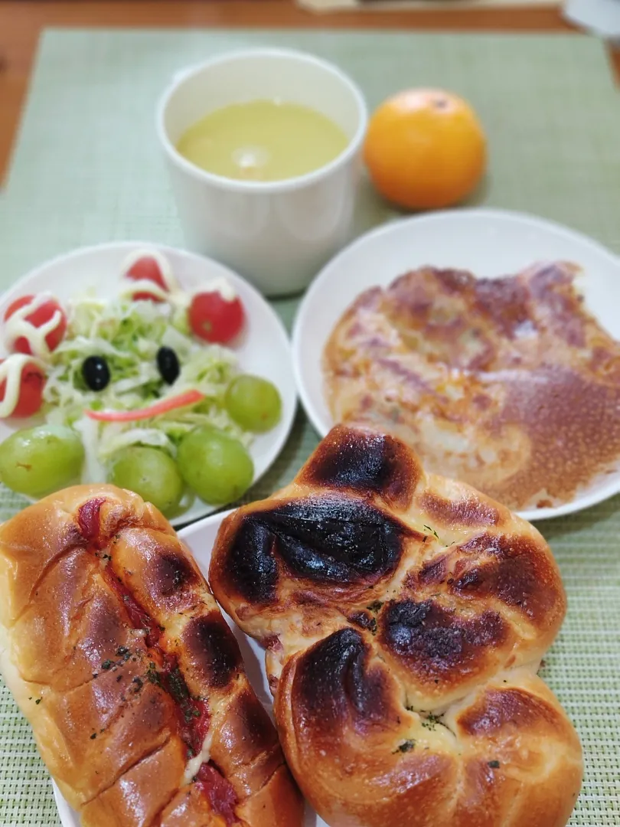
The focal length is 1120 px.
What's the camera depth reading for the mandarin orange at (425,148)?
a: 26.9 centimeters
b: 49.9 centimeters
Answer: b: 49.9 centimeters
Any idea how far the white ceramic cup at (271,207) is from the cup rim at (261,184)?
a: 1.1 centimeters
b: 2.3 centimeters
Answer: a: 1.1 centimeters
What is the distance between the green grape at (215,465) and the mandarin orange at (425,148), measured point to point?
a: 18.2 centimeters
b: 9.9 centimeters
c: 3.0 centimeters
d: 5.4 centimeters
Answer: a: 18.2 centimeters
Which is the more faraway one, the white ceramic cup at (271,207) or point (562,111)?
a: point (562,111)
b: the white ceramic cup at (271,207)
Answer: a: point (562,111)
